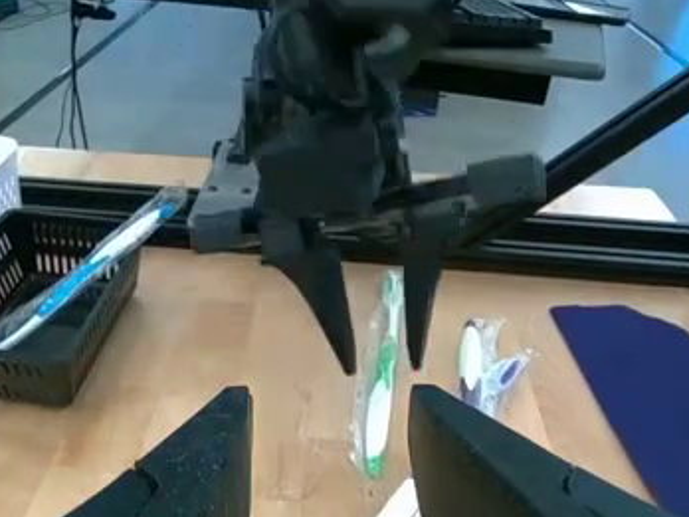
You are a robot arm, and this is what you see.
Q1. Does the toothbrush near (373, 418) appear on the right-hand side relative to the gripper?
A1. Yes

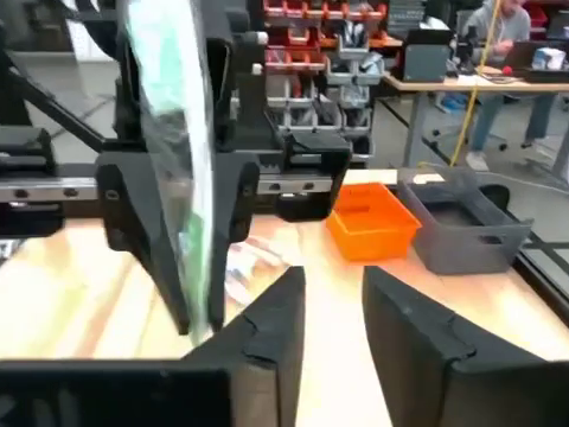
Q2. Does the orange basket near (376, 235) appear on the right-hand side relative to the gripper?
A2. Yes

